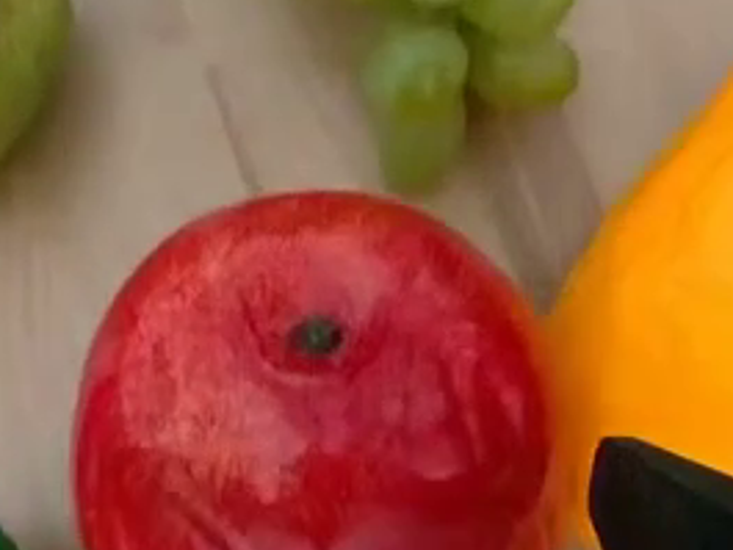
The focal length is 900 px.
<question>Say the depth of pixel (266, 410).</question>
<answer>About 112mm.</answer>
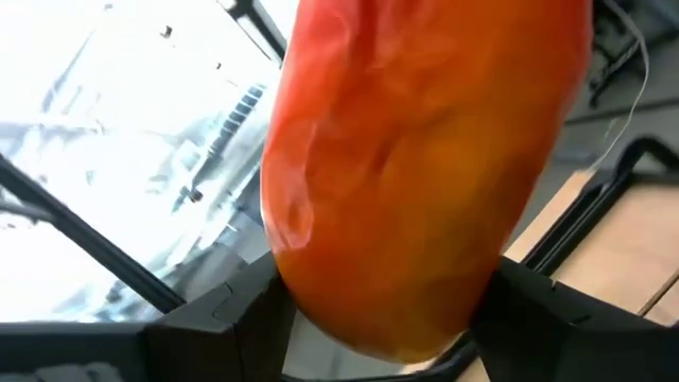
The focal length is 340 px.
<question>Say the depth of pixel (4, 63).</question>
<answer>About 1963mm.</answer>
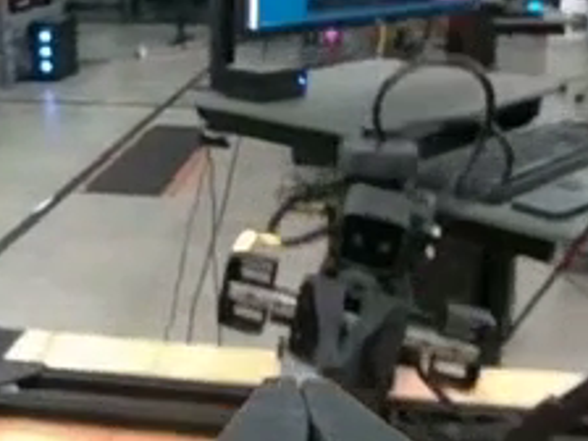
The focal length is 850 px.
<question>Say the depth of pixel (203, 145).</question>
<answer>About 4667mm.</answer>
